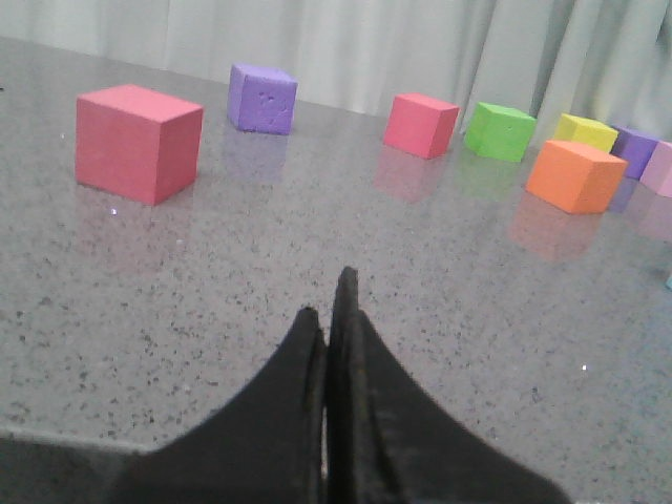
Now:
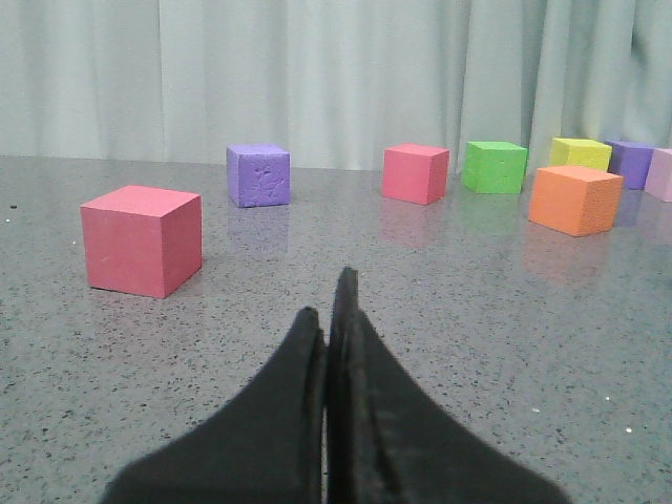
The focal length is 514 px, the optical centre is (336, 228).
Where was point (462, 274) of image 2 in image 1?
[456, 231]
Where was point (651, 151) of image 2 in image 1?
[655, 143]
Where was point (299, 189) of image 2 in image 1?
[300, 122]
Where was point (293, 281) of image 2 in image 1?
[287, 211]
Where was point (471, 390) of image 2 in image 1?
[454, 340]
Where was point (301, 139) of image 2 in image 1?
[309, 71]
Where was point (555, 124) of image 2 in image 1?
[567, 100]
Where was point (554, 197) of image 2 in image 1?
[556, 171]
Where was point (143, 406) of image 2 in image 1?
[124, 306]
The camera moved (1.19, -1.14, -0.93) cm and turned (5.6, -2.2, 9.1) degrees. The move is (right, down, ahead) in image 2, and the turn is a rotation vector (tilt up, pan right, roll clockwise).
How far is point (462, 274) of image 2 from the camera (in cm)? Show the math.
In image 1: (456, 231)
Lens distortion: small
With the camera's turn undone = (456, 231) rotated by (-5.6, 2.2, -9.1) degrees = (480, 261)
Parallax in x = 480 - 462 = 18 px
Pixels from centre = 480 - 336 = 144 px
Depth = (focal length * move right - pixels from centre * move ahead) / parallax = (514 * 1.19 - 144 * (-0.93)) / 18 = (611.66 - (-133.92)) / 18 = 745.58 / 18 = 41.4 cm
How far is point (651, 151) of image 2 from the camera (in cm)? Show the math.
In image 1: (655, 143)
Lens distortion: small
With the camera's turn undone = (655, 143) rotated by (-5.6, 2.2, -9.1) degrees = (664, 141)
Parallax in x = 664 - 651 = 13 px
Pixels from centre = 664 - 336 = 328 px
Depth = (focal length * move right - pixels from centre * move ahead) / parallax = (514 * 1.19 - 328 * (-0.93)) / 13 = (611.66 - (-305.04)) / 13 = 916.7 / 13 = 70.5 cm
